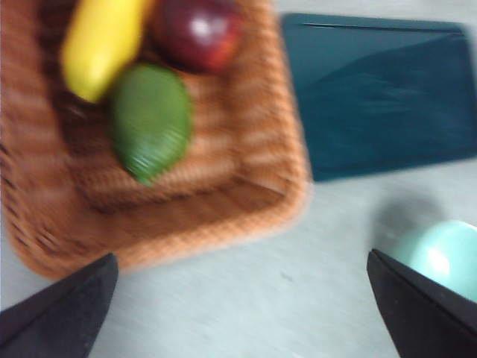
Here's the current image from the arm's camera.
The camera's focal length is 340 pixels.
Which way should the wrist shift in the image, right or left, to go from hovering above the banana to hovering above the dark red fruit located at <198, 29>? right
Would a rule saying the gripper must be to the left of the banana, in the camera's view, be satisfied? no
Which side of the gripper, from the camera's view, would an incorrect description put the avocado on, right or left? right
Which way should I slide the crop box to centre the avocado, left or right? left
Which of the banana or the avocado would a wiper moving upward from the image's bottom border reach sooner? the avocado
